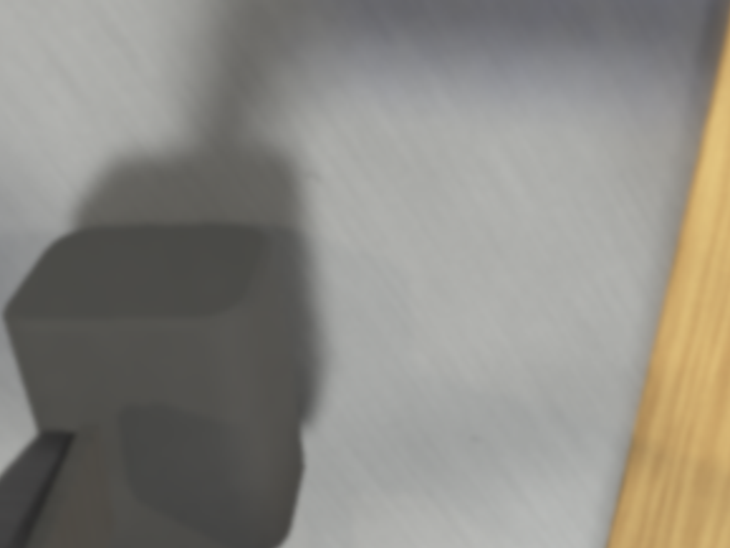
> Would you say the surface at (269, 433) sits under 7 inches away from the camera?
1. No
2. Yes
2
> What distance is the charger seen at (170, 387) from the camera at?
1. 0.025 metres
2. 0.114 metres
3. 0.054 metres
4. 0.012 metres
2
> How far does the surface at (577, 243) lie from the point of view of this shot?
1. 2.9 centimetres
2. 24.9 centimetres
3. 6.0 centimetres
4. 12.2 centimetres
4
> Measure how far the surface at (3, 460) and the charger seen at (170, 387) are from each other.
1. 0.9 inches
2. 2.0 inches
2
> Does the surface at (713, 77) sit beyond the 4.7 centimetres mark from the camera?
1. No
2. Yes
2
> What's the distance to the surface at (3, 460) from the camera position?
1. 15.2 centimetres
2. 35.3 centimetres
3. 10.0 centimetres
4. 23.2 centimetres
1
